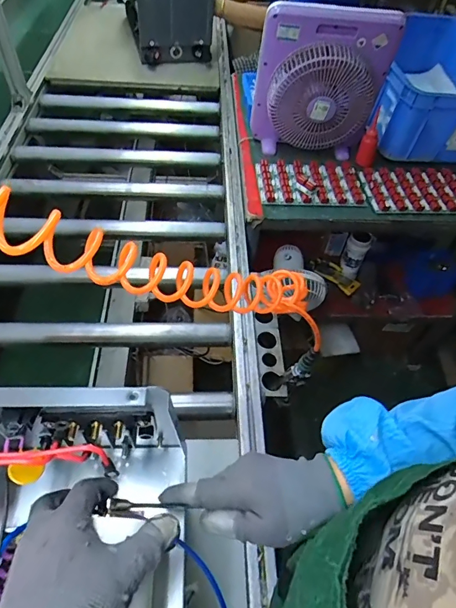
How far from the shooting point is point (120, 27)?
59.30 inches

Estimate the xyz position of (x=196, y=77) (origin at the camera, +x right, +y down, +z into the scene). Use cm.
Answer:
(-10.9, -77.6, 135.3)

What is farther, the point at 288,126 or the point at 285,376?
the point at 288,126

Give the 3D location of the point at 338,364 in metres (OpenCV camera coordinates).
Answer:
(0.423, 0.230, 1.588)

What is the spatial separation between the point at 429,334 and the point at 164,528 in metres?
1.32

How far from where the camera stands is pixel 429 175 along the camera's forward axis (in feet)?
3.48

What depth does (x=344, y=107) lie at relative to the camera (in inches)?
39.05

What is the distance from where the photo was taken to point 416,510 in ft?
0.82

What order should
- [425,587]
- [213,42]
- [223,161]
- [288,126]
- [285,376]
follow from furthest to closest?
1. [213,42]
2. [223,161]
3. [288,126]
4. [285,376]
5. [425,587]

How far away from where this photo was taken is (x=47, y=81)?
131.7cm

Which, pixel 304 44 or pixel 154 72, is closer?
pixel 304 44

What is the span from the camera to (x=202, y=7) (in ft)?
4.26

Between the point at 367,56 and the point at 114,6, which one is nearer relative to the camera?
the point at 367,56

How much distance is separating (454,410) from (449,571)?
19.1cm

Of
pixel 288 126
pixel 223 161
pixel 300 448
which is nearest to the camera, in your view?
pixel 288 126

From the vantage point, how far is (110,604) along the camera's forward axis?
26.3 cm

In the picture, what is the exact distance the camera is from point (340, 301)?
1317 millimetres

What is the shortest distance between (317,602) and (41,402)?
229 millimetres

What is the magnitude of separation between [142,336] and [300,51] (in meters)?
0.73

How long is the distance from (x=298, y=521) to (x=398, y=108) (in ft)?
3.36

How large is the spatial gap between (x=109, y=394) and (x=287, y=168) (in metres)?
0.88

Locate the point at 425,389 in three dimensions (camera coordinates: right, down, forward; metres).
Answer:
(0.765, 0.329, 1.617)

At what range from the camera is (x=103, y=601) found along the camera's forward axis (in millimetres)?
262
